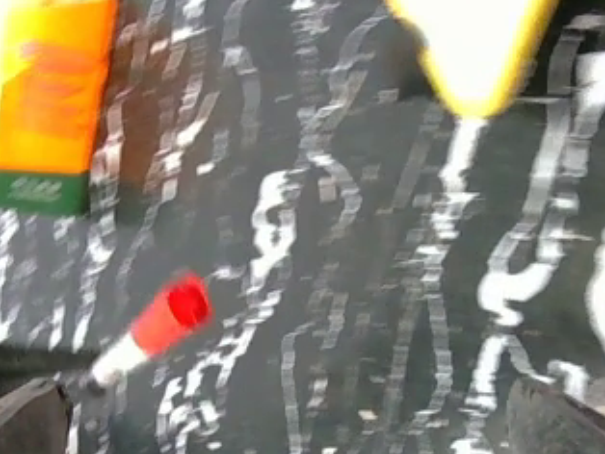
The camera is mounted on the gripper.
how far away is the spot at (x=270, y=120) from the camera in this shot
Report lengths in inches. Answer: 14.3 in.
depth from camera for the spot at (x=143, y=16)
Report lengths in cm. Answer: 45.7 cm.
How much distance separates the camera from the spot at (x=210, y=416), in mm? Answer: 372 mm.
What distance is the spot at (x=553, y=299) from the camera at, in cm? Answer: 24.9 cm.
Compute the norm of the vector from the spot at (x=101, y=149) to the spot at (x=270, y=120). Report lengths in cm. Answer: 16.0 cm.
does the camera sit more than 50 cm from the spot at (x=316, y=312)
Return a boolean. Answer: False
